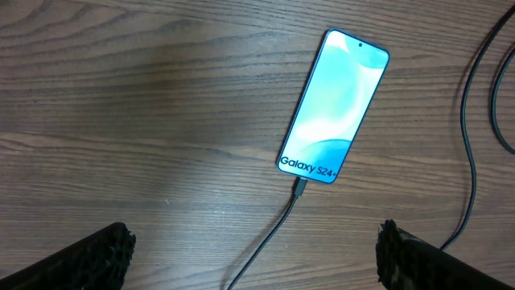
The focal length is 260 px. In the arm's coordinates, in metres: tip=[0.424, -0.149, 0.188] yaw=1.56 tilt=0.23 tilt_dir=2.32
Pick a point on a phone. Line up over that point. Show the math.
Phone: at (333, 107)
Where the gripper would land: (227, 122)
Offset right in the picture ≈ 0.116 m
Offset up in the picture ≈ 0.017 m
Picture right, in the arm's axes = (cos(yaw), sin(yaw)) = (cos(1.56), sin(1.56)) = (0.011, 1.000)
Picture up, in the arm's axes = (-sin(yaw), cos(yaw)) = (-1.000, 0.011)
Move = offset right · picture right + offset up · picture up = 0.116 · (0.011, 1.000) + 0.017 · (-1.000, 0.011) = (-0.016, 0.116) m
Target = tip + move = (0.424, -0.149) + (-0.016, 0.116) = (0.408, -0.033) m
Distance to move = √((-0.016)² + 0.116²) = 0.117 m
Lined up before moving (within 0.02 m)? 0.117 ≥ 0.02, so no
